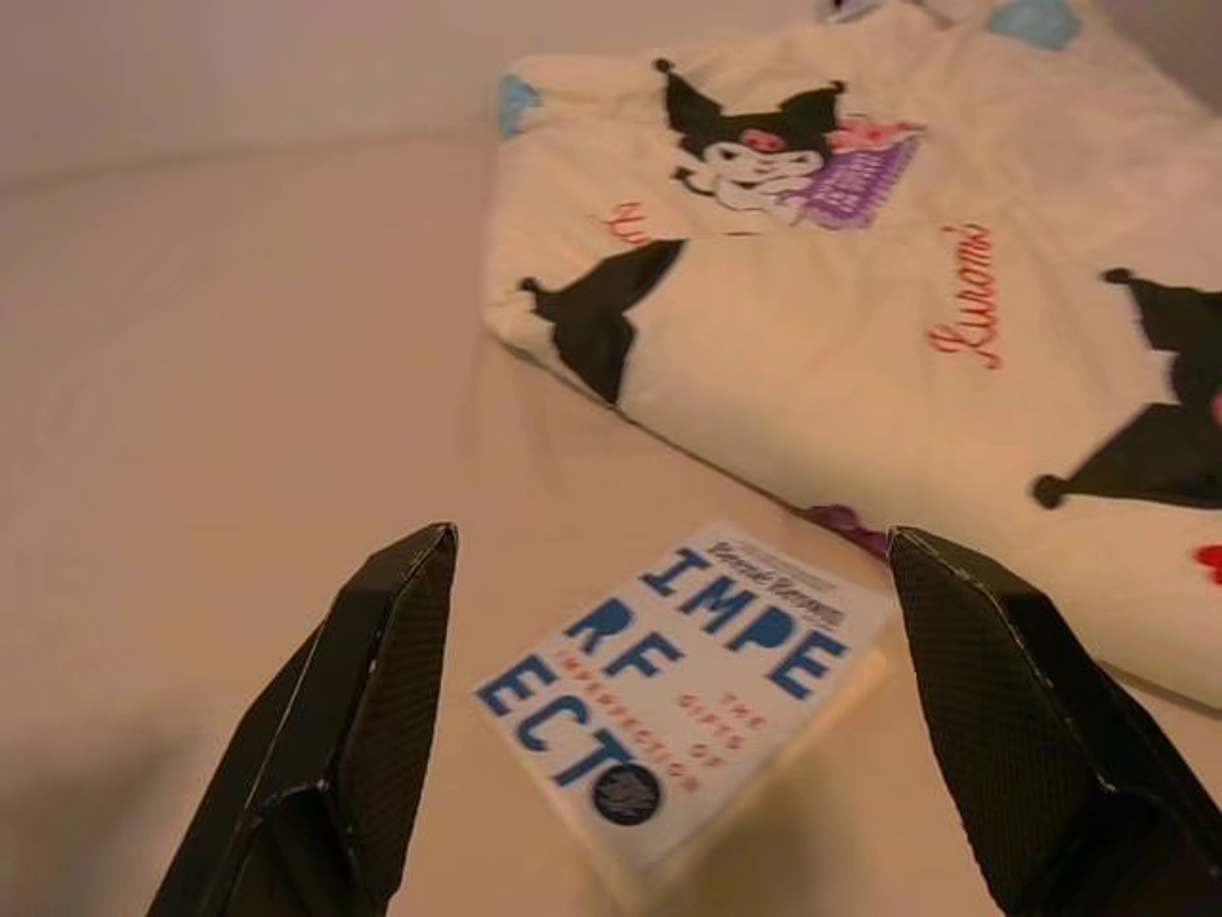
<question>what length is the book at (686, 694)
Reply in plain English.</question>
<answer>Along its longest axis, the book at (686, 694) measures 19.0 centimetres.</answer>
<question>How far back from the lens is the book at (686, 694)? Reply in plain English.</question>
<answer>In camera coordinates, the book at (686, 694) has a depth of 40.3 centimetres.</answer>
